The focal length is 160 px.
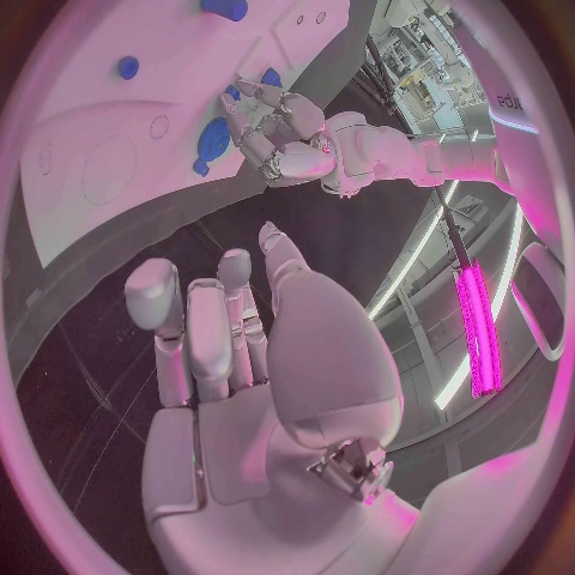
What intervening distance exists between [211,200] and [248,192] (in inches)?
9.53

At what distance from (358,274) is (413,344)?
1940 mm

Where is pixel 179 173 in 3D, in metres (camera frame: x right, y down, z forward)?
(-0.155, -0.138, 0.191)

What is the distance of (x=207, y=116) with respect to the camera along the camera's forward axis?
15.7 cm

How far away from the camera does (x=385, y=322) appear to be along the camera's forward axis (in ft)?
8.31

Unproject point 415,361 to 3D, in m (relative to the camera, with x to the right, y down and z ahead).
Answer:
(2.001, 0.891, 1.847)

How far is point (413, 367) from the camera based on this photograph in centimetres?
181.9

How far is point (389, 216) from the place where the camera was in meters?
0.90

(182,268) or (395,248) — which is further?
(395,248)

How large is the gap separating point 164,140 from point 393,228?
1.22 meters

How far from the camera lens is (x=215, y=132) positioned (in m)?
0.18

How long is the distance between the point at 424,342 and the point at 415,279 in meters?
1.25

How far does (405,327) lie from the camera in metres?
2.17

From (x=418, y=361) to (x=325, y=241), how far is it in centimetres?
224.9

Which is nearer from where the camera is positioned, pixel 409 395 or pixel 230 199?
pixel 230 199

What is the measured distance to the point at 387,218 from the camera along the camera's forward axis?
90.6cm

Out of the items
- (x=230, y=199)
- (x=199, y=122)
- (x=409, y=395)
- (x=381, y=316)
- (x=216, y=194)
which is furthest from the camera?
(x=381, y=316)

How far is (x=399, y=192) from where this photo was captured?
818 millimetres

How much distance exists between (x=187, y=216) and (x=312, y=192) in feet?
2.40

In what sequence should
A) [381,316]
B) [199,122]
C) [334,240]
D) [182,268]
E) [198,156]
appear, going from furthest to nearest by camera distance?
[381,316], [334,240], [182,268], [198,156], [199,122]

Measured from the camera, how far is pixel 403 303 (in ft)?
6.95

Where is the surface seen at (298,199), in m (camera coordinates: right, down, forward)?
(0.094, -0.397, 0.855)
